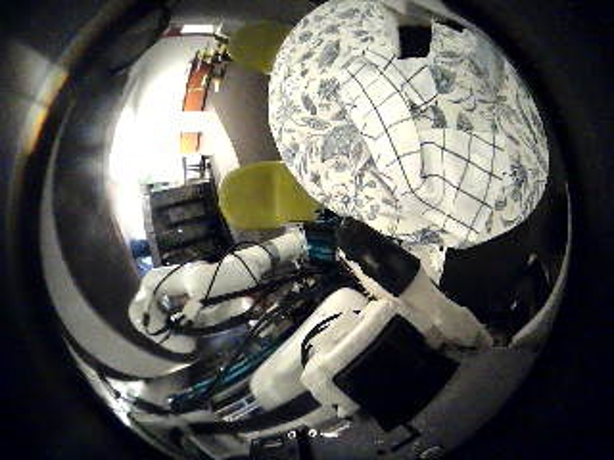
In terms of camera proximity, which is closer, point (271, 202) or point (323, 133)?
point (323, 133)

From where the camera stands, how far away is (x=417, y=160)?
0.601 feet

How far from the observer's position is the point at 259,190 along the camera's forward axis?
1.027 m

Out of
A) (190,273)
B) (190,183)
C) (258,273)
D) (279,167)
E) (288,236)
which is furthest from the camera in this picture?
(190,183)

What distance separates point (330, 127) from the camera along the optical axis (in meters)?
0.329

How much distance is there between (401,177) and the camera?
0.199 meters

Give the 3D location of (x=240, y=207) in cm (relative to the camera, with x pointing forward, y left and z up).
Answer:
(96.1, 44.4, 12.9)

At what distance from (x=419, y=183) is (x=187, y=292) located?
1.730ft

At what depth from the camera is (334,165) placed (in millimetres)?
356

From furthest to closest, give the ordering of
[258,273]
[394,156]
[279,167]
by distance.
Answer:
[279,167] > [258,273] > [394,156]

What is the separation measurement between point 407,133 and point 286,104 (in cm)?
41.5

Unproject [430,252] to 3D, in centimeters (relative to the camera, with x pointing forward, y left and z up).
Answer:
(27.7, -30.1, -6.1)

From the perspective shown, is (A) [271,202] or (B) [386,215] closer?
(B) [386,215]

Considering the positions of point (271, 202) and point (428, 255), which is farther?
point (271, 202)

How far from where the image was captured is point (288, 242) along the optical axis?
0.551 meters

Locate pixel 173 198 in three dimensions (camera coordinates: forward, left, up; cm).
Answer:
(261.1, 303.4, 65.4)

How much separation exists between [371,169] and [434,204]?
0.509 feet

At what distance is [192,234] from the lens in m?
2.787

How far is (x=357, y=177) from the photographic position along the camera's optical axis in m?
0.324

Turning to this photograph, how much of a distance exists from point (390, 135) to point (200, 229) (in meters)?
3.735

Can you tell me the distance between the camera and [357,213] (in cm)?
34.8

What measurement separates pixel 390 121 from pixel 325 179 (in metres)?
0.222

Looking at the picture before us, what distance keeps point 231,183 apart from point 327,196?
0.749m
